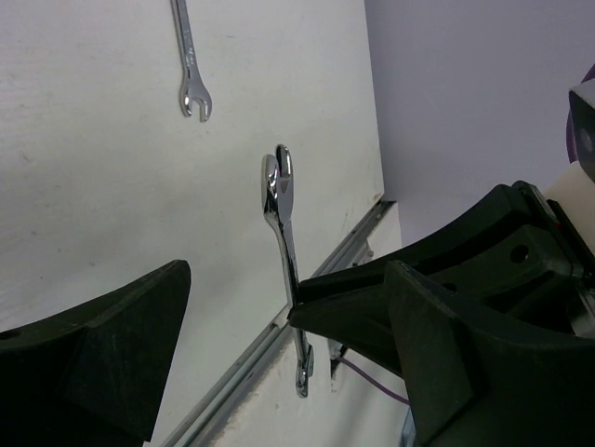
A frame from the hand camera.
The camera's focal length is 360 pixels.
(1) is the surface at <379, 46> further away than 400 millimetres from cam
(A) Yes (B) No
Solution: A
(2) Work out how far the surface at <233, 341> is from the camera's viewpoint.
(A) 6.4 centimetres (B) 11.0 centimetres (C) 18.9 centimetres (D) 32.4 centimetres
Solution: D
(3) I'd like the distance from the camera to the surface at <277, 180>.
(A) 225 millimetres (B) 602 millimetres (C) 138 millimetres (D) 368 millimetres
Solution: C
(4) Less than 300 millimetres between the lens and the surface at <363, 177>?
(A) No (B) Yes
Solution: A
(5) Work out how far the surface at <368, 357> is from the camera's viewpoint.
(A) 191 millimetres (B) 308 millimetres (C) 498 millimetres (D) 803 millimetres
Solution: A
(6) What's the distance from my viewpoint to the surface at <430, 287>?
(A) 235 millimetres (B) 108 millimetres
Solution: B
